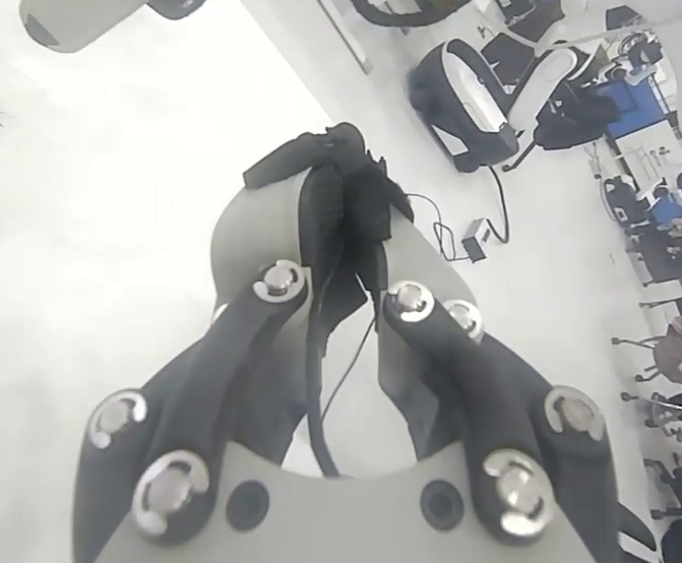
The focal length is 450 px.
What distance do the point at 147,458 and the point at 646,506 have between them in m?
4.265

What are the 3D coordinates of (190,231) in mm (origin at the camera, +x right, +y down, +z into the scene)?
(-132, -51, 404)

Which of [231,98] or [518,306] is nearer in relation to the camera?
[231,98]

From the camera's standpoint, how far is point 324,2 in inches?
77.34

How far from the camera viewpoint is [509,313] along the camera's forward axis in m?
2.565

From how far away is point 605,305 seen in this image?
13.638 ft

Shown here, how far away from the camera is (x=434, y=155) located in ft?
7.802

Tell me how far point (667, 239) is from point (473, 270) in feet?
12.949

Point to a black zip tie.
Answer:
(318, 389)

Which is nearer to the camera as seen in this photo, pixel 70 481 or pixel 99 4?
pixel 99 4

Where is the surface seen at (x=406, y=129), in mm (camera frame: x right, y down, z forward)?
(341, -810, 2220)

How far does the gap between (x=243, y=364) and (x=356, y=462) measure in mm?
1456

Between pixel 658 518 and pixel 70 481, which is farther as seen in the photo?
pixel 658 518

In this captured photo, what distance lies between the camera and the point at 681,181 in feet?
15.419

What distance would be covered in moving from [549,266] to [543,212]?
0.529 m

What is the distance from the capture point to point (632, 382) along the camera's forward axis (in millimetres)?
4033

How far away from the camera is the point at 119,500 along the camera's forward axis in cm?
7.4

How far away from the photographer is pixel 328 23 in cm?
194.4
